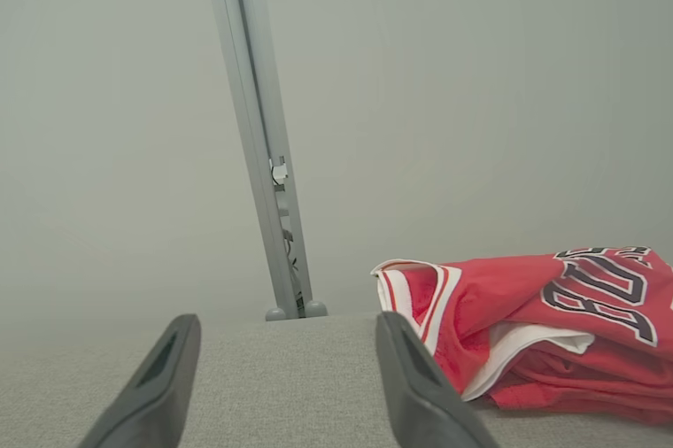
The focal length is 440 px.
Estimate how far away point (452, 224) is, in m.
0.717
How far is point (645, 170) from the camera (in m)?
0.649
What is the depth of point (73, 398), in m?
0.401
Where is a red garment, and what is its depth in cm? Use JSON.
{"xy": [568, 328], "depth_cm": 27.3}
